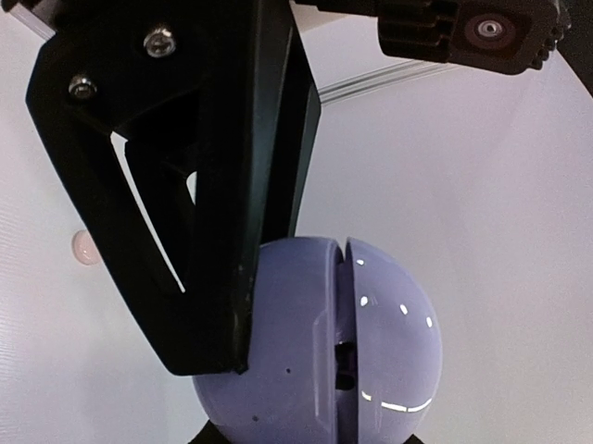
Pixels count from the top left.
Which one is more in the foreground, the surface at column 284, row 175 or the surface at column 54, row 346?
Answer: It's the surface at column 284, row 175.
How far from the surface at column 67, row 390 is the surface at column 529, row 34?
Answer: Approximately 19 inches.
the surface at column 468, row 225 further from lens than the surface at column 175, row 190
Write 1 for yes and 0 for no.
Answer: 1
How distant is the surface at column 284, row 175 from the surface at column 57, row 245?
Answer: About 16 inches.
